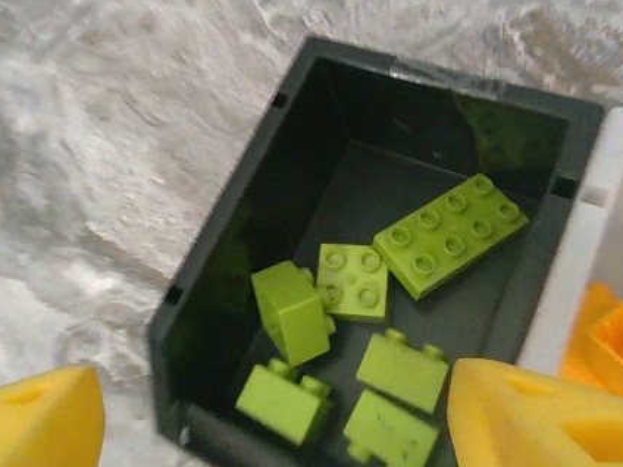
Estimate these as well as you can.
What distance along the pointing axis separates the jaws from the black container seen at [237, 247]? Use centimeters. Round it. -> Estimated 13 cm.
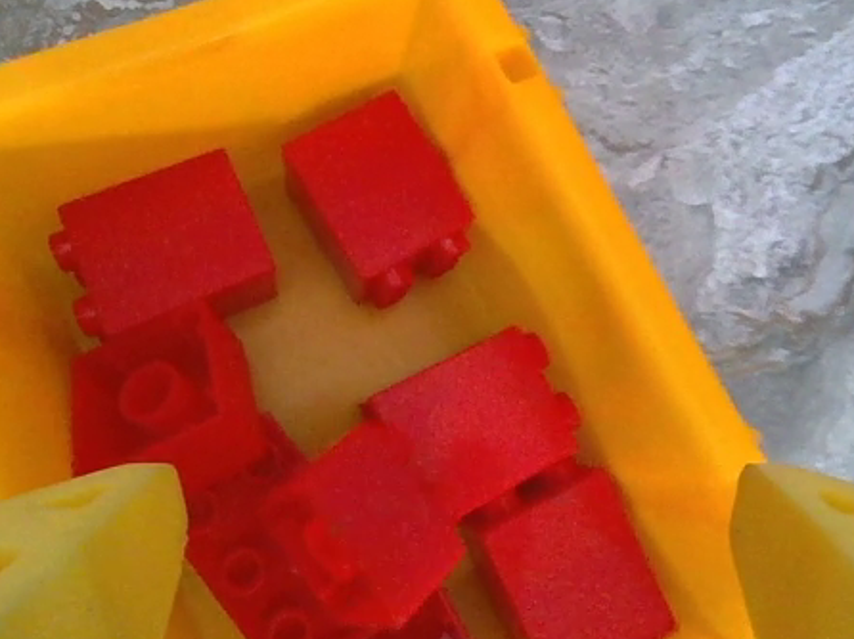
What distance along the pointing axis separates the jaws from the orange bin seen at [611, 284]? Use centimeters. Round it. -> Estimated 5 cm.
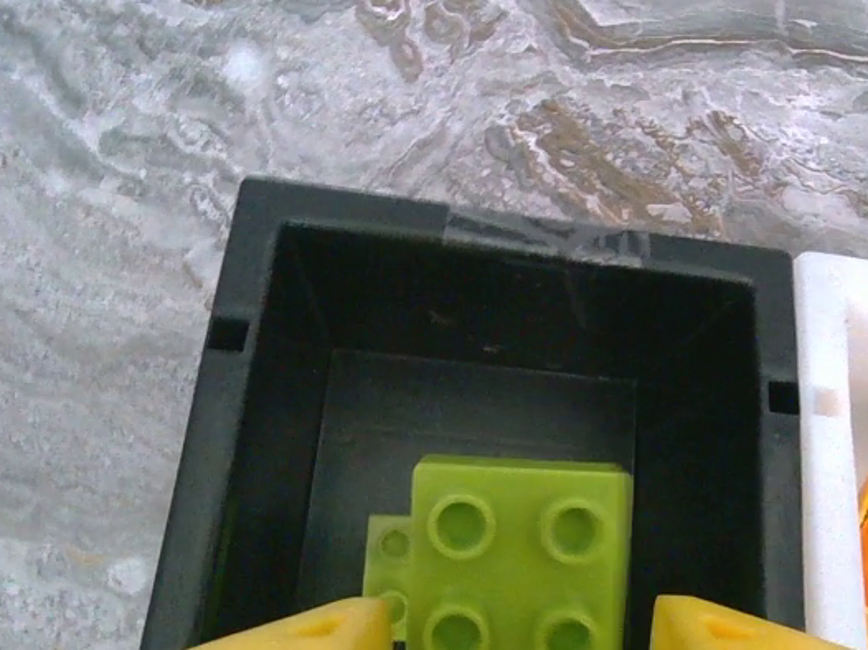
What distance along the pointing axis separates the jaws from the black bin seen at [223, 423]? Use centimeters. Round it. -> Estimated 3 cm.
